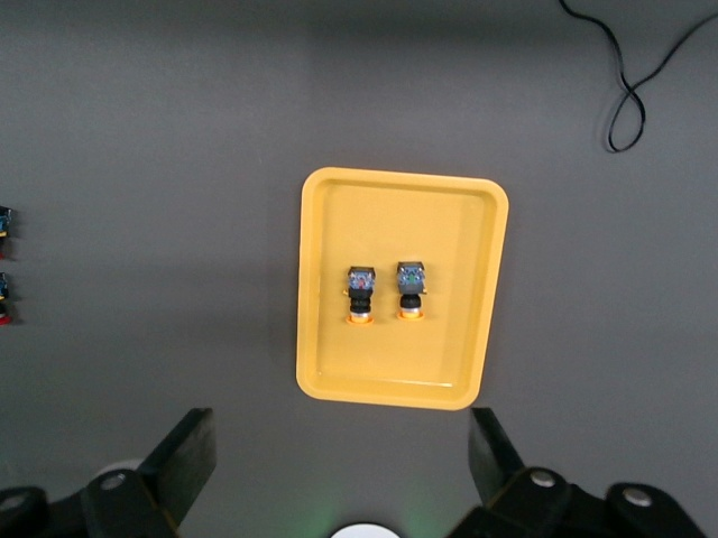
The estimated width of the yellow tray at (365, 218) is 26.4cm.
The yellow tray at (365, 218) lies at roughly 59.1cm from the camera.
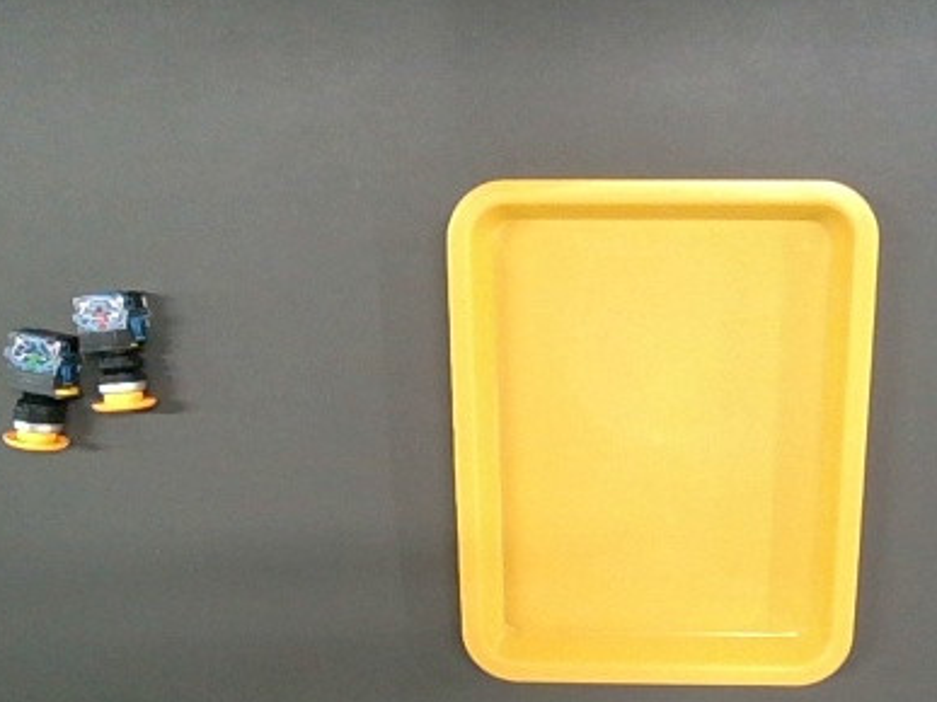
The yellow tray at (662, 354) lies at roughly 61.7cm from the camera.
